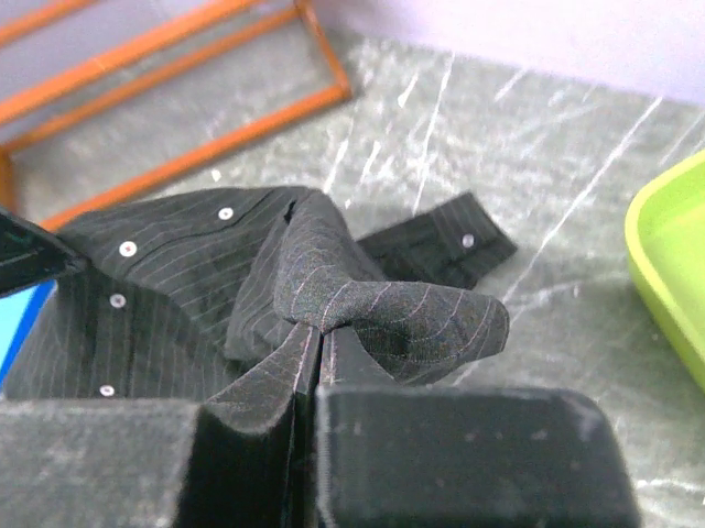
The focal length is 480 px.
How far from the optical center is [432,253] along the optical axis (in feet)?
1.65

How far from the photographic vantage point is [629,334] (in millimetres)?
443

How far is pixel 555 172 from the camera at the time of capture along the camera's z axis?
51.9 centimetres

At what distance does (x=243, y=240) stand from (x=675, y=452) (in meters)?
0.40

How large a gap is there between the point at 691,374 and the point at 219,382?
0.41 metres

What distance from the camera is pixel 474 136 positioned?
1.822ft

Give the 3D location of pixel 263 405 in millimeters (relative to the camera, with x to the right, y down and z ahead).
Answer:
(-14, 23, 77)

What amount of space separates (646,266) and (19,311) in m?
0.67

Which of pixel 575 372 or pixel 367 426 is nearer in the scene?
pixel 367 426

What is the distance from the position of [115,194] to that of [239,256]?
1.103 feet

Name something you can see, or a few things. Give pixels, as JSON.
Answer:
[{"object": "shirt", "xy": [389, 308]}]

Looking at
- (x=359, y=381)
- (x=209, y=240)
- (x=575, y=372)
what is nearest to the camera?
(x=359, y=381)

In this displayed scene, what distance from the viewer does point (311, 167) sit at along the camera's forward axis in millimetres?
580

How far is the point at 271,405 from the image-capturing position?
77 mm

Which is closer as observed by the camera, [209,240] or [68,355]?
[209,240]

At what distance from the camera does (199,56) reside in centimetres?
68.0

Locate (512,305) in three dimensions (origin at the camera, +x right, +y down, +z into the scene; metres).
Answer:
(0.158, 0.041, 0.473)

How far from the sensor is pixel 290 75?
2.107 feet
